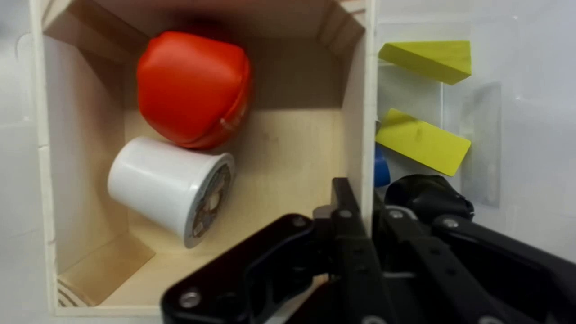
Prompt: The wooden box — depth (inches)? Number only.
Response: 7.0

Prompt: How wide is the red soft ball where the fingers would close on it (inches)? Number only.
Response: 1.8

Prompt: What depth would a depth sensor at the camera report for the red soft ball (inches)? Number only.
Response: 5.2

Prompt: From this vantage point, how far off is the white pod cup (inches)? Number only.
Response: 5.6

Prompt: Between the wooden box located at (288, 148) and the red soft ball located at (193, 90), what's the distance (inches)? Number only.
Response: 2.5

